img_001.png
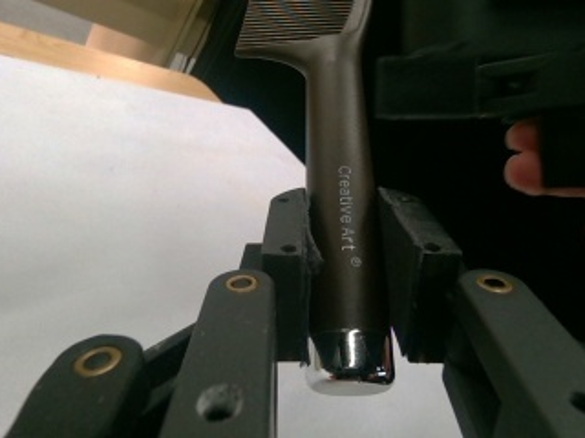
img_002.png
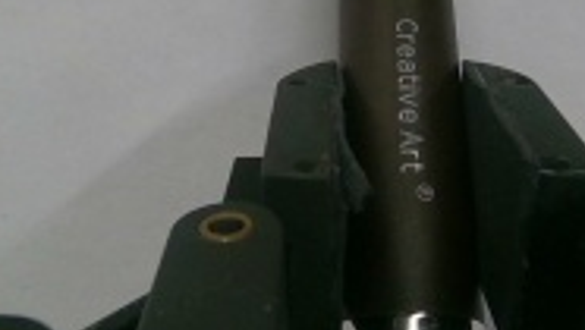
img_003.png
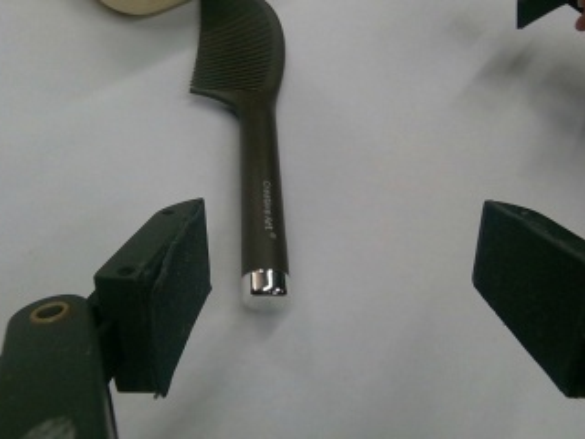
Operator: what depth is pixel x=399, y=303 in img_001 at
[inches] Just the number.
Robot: 3.1
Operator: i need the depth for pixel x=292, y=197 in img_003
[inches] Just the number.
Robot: 7.9
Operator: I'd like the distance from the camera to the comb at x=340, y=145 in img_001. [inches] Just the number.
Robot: 3.8
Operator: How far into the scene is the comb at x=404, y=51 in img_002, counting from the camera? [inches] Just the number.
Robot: 3.6
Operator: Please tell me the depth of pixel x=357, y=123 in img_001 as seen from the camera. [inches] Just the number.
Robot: 4.0
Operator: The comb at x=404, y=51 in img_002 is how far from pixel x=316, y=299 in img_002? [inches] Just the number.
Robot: 1.4
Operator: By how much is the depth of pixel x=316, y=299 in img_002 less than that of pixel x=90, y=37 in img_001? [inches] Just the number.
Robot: 56.7
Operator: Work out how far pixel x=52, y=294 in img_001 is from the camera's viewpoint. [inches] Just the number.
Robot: 6.6
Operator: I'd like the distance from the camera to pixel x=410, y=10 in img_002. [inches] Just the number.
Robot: 3.7
